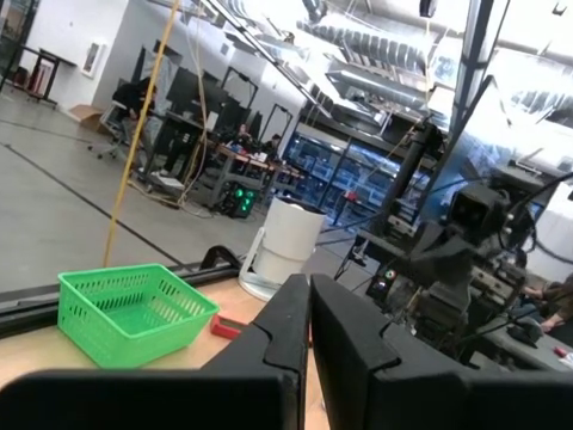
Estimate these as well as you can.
| the green bin at pixel [134, 312] range from camera | 0.47 meters. |
| distance camera to point [284, 250] | 0.70 meters. |
| straight-line distance point [20, 80] to the green bin at pixel [134, 312] | 6.25 meters. |
| point [20, 80] range from camera | 5.22 meters. |
| point [69, 260] → point [244, 174] length | 2.70 meters. |
| camera range to point [69, 260] | 2.12 meters. |
| point [79, 56] z distance from camera | 4.93 meters. |
